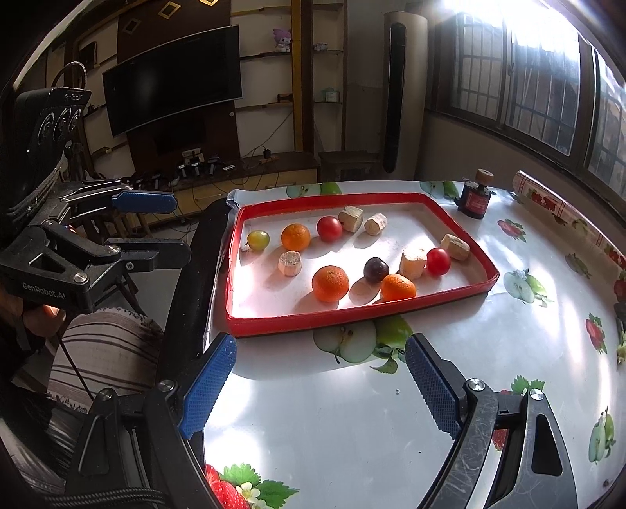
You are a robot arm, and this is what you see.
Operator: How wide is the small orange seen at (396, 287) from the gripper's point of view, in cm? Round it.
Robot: about 3 centimeters
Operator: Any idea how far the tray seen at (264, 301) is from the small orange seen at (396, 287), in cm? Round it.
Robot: about 13 centimeters
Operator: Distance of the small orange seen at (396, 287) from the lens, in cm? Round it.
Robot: about 22 centimeters
